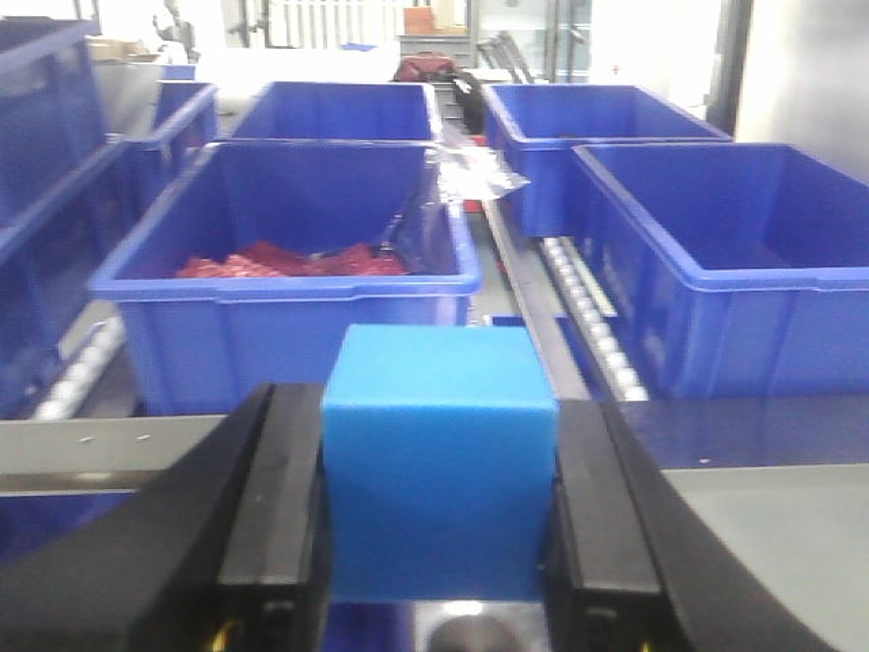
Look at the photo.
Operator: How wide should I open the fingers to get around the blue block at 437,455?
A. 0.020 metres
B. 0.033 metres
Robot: B
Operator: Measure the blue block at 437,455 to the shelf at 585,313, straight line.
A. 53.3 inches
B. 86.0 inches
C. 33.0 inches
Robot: C
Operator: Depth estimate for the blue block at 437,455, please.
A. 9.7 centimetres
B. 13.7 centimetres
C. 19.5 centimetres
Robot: A
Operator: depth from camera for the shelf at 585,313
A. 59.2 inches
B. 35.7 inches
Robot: B
